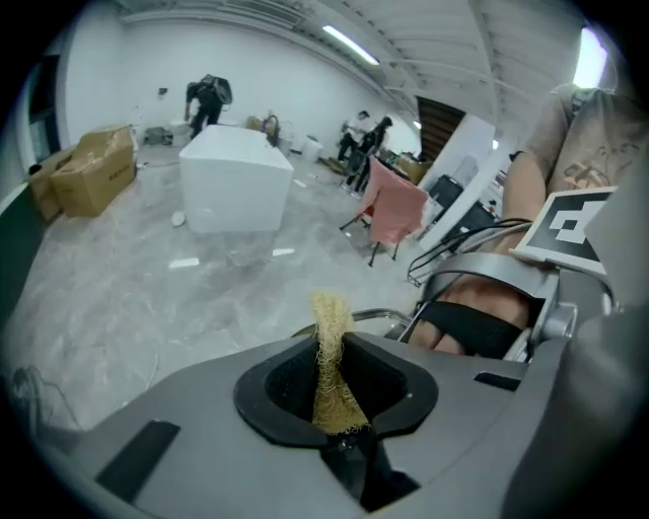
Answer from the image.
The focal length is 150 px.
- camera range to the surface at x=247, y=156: 89 cm
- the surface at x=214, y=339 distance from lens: 63 cm
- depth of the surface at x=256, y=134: 151 cm
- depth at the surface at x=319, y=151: 348 cm
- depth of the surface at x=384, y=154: 301 cm
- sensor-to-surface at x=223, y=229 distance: 110 cm
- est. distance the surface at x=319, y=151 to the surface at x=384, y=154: 162 cm
